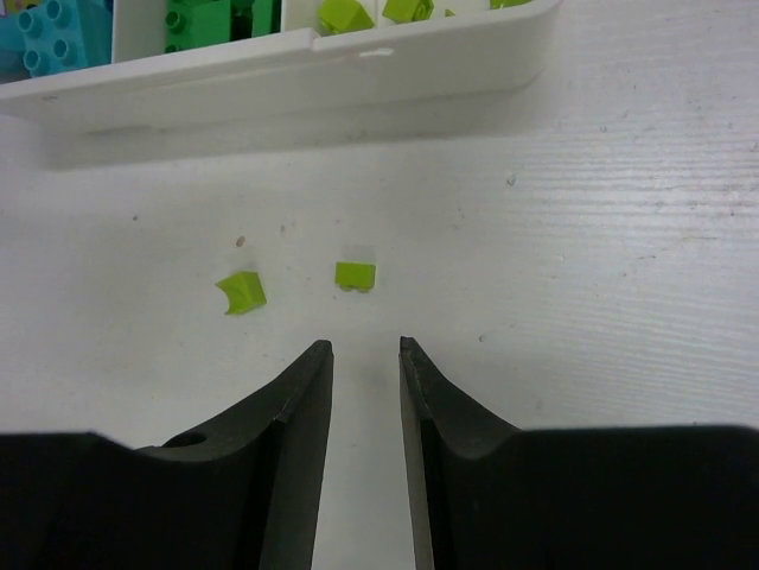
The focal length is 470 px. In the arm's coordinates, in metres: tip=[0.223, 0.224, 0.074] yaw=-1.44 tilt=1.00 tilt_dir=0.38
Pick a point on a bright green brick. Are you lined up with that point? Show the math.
Bright green brick: pixel (351, 276)
Going straight down, the gripper lands at: (414, 343)
Offset right in the picture ≈ -0.024 m
Offset up in the picture ≈ 0.029 m
Picture right, in the arm's axes = (cos(yaw), sin(yaw)) = (cos(-1.44), sin(-1.44)) = (0.130, -0.991)
Picture up, in the arm's axes = (-sin(yaw), cos(yaw)) = (0.991, 0.130)
Move = offset right × picture right + offset up × picture up = -0.024 × (0.130, -0.991) + 0.029 × (0.991, 0.130) = (0.026, 0.028) m
Target = tip + move = (0.223, 0.224) + (0.026, 0.028) = (0.249, 0.252) m
Length of the move = √(0.026² + 0.028²) = 0.038 m
Lined up (within 0.02 m)? 0.038 ≥ 0.02, so no
